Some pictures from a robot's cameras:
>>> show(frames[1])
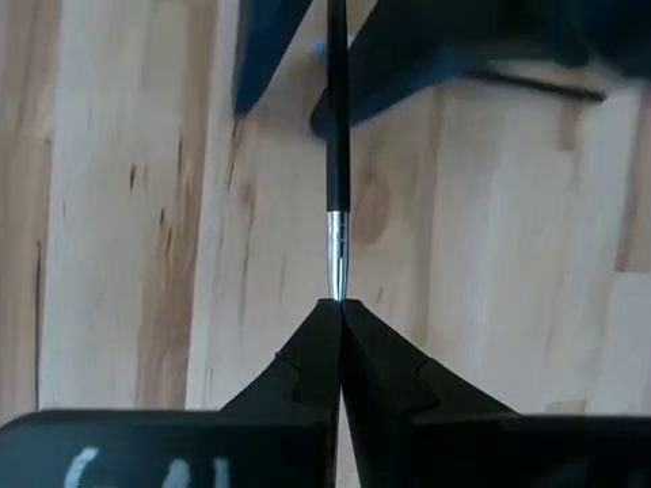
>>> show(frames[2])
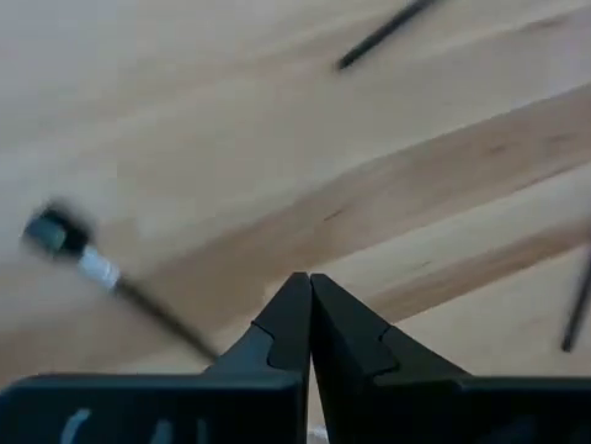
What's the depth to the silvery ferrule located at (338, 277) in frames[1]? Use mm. 105 mm
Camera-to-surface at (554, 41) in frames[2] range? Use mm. 232 mm
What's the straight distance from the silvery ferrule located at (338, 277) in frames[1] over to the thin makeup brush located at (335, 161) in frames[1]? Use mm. 29 mm
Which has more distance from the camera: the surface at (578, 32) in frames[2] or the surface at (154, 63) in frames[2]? The surface at (578, 32) in frames[2]
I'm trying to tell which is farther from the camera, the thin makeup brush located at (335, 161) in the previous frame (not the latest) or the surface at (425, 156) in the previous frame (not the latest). The surface at (425, 156) in the previous frame (not the latest)
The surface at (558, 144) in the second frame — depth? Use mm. 233 mm
